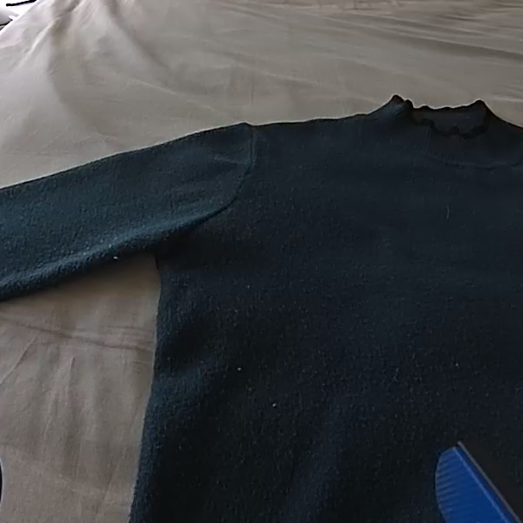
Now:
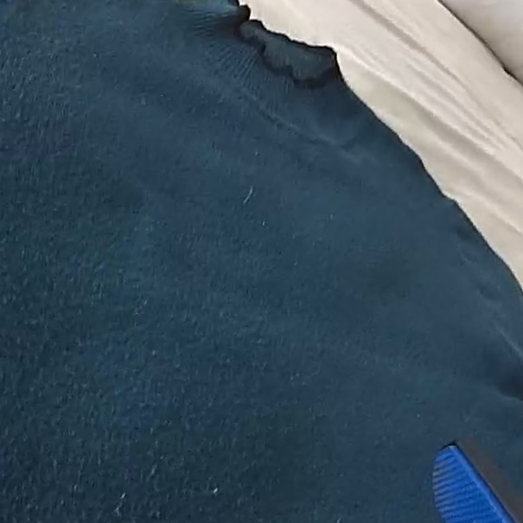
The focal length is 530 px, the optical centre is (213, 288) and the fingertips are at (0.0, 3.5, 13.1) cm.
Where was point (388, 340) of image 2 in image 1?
out of view
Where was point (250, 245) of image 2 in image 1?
[457, 240]
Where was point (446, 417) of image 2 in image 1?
out of view
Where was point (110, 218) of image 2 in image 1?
[362, 244]
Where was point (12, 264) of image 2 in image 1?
[312, 273]
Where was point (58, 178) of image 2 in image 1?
[326, 232]
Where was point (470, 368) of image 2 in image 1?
out of view
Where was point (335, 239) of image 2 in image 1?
out of view
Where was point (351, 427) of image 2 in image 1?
out of view
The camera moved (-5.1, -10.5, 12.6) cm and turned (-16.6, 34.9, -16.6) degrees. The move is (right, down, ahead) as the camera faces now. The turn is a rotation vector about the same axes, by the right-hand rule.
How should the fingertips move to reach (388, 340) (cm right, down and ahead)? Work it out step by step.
Match in image 1: out of view, so can't triangulate
Depth by eye: about 28.9 cm
Right of the camera: about 9.9 cm
Down from the camera: about 2.9 cm
Offset = (right, down, depth) - fingertips = (9.9, 2.9, 28.9) - (0.0, 3.5, 13.1) = (9.9, -0.6, 15.8) cm
Between the fingers? no
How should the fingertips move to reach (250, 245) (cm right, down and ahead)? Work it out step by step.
Match in image 1: (457, 240)
Lens distortion: large, but it mostly cancels out here
Without the rotation = (457, 240) rotated by (16.6, -34.9, 16.6) degrees = (150, 110)
Disparity in y = 110 - 245 = -135 px
Pixels from centre = 110 - 288 = -178 px
Depth = (focal length * move down - pixels from centre * move ahead) / disparity = (530 * (-10.5) - (-178) * 12.6) / (-135) = (-5565 - (-2242.8)) / (-135) = -3322.2 / (-135) = 24.6 cm
Right of the camera = (x - centre x) * depth / focal length = (250 - 213) * 24.6 / 530 = 1.7 cm
Down from the camera = (y - centre y) * depth / focal length = (245 - 288) * 24.6 / 530 = -2.0 cm
Offset = (right, down, depth) - fingertips = (1.7, -2.0, 24.6) - (0.0, 3.5, 13.1) = (1.7, -5.5, 11.5) cm
Between the fingers? no
